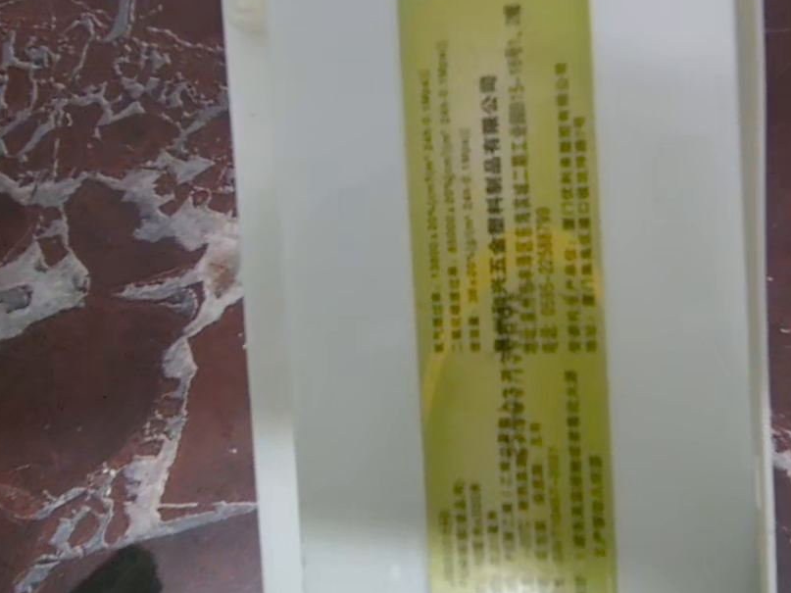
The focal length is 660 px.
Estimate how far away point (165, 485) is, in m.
0.195
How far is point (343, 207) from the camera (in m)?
0.110
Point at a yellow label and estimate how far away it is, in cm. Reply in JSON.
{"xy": [498, 46], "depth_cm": 10.8}
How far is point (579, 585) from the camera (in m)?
0.106
